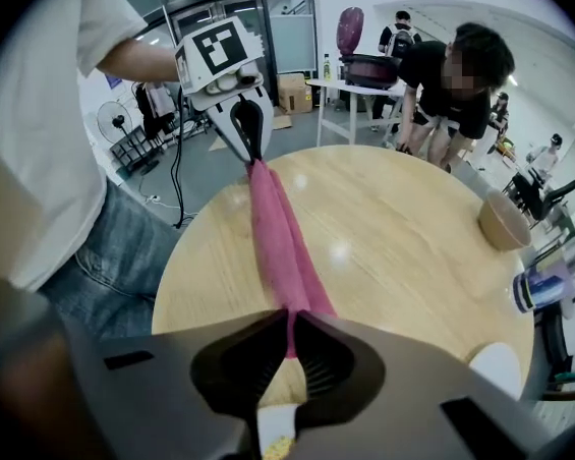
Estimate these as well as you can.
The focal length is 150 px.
**checking depth order, the towel seen at (277, 243) or the point at (337, 336) nearer the camera?**
The point at (337, 336).

**Looking at this photo, is the point at (423, 205) farther from the camera than the point at (159, 195)? (yes/no)**
No.

**What's the camera depth reading for the point at (259, 182)? Roughly is fine.**
About 0.22 m.

